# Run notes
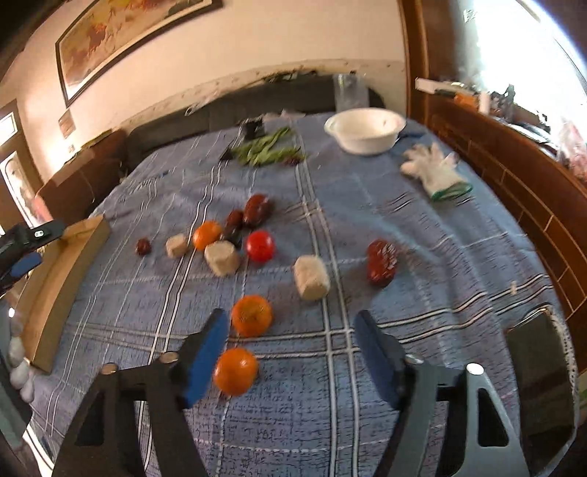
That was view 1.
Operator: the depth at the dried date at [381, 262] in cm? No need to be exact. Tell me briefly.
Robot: Maybe 18 centimeters.
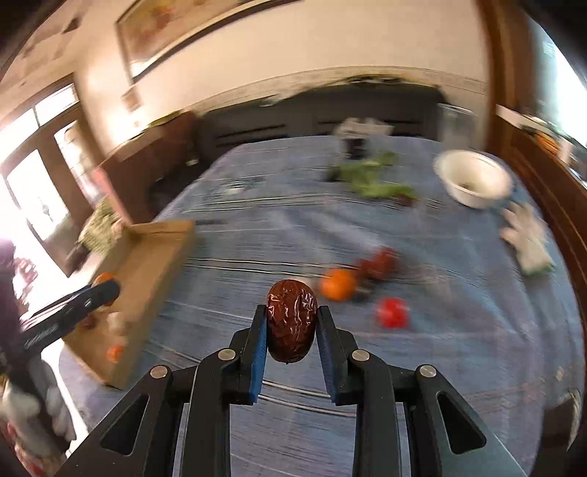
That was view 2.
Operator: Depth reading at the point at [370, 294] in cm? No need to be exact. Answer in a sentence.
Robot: The point at [370, 294] sits about 25 centimeters away.
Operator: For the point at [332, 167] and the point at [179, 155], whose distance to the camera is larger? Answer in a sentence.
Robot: That's the point at [179, 155].
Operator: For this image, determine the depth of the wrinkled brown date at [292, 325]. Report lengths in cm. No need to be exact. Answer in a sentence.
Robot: It's about 10 centimeters away.
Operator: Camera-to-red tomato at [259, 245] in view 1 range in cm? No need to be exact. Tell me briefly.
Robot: 21 centimeters, roughly.
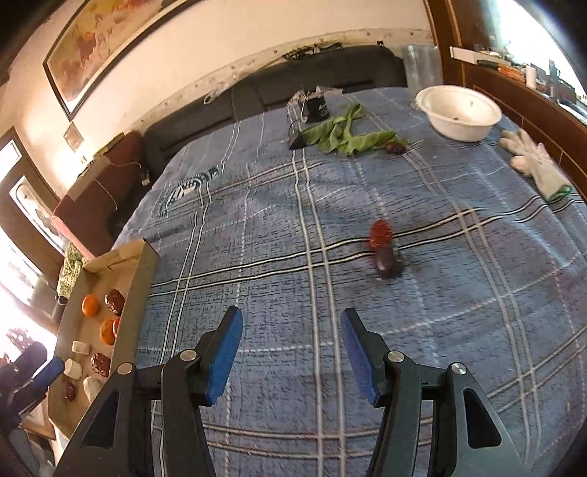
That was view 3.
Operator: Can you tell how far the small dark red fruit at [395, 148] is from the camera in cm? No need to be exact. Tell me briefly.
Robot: Maybe 26 centimeters.
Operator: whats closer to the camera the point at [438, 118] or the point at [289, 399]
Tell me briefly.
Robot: The point at [289, 399].
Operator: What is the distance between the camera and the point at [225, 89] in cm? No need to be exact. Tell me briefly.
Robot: Approximately 103 centimeters.
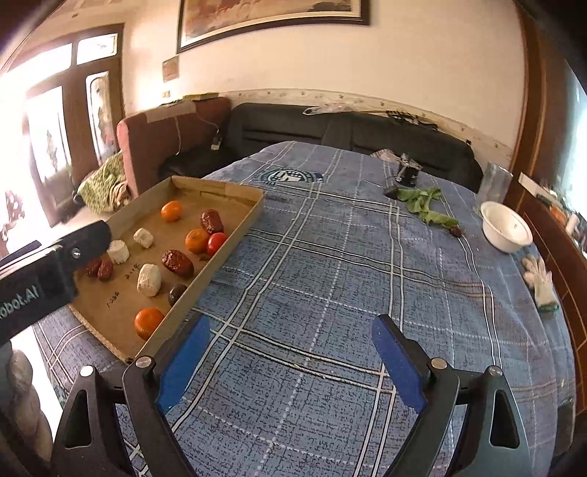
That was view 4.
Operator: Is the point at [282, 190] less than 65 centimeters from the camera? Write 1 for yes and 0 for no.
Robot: 1
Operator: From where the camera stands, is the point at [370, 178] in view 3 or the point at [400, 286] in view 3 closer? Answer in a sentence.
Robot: The point at [400, 286] in view 3 is nearer the lens.
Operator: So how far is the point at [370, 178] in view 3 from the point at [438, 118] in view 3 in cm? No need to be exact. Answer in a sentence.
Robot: My estimate is 17 centimeters.
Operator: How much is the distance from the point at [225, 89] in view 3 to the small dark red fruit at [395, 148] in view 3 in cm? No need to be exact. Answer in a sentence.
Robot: It's about 125 centimeters.
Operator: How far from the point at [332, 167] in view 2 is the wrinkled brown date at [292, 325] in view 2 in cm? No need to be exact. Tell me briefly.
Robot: roughly 40 centimeters
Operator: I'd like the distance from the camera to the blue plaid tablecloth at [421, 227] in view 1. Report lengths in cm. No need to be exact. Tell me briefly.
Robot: Close to 21 centimeters.
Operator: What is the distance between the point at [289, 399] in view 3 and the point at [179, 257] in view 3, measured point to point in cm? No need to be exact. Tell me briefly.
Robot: 22 centimeters or so.
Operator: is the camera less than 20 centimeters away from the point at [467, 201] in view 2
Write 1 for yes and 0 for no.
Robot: 0
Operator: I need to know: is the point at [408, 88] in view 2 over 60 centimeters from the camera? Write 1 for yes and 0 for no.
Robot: 1
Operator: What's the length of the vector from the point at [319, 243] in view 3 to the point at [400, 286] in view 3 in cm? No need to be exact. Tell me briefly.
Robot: Roughly 8 centimeters in a straight line.
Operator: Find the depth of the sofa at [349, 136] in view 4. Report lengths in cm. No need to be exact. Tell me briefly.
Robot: Roughly 123 centimeters from the viewpoint.
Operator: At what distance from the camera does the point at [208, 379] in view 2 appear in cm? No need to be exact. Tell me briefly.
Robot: Depth: 6 centimeters.
